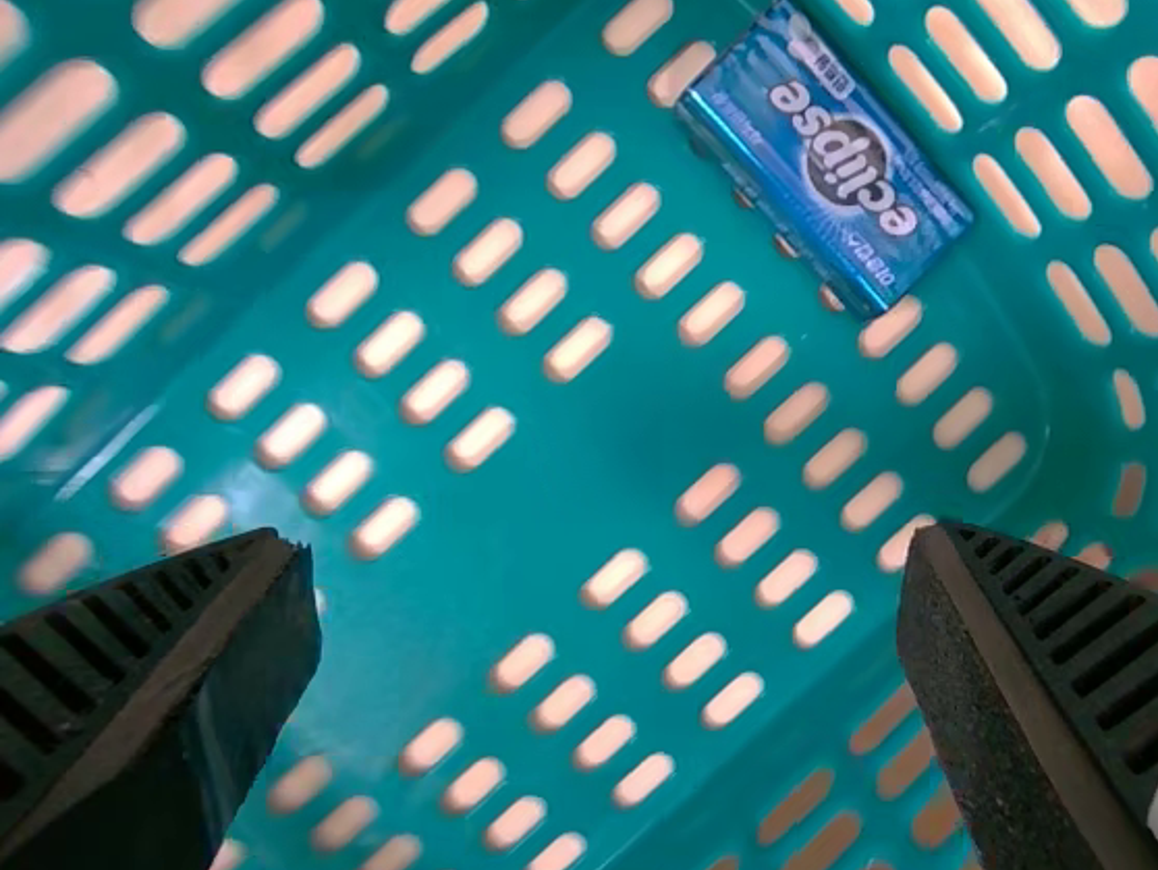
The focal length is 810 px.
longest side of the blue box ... 8 cm
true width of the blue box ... 4 cm
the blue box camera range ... 21 cm
